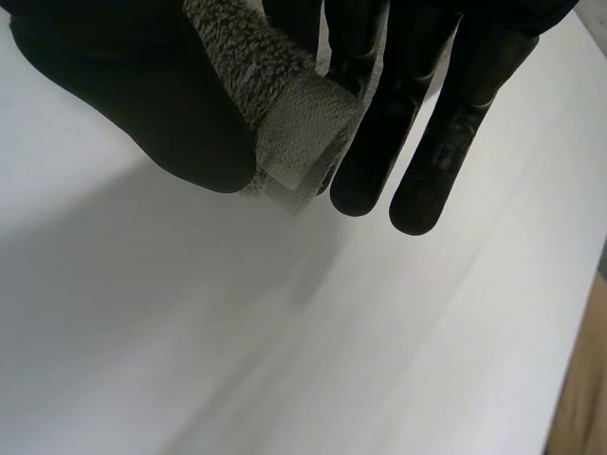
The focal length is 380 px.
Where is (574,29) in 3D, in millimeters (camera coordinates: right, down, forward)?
(390, -277, 527)

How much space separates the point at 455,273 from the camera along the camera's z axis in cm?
31.1

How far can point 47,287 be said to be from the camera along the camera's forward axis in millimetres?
185

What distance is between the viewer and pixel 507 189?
0.361 metres

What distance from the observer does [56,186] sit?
19.1 cm

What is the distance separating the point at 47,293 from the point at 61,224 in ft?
0.116

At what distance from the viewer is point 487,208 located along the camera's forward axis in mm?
343

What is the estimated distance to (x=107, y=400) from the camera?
19.1 cm

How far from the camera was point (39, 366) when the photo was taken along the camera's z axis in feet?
0.591

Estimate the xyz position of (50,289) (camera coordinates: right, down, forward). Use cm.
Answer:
(-12.5, 3.3, 18.6)

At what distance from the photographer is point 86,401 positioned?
0.613 feet

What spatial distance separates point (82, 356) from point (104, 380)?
17mm

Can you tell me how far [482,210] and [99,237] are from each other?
308mm

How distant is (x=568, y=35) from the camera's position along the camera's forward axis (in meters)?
0.512

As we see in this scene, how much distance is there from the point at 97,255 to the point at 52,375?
0.202 feet

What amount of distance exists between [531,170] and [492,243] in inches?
4.27

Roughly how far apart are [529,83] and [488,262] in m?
0.233

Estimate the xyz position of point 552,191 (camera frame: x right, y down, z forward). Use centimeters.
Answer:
(26.9, -3.5, 39.5)
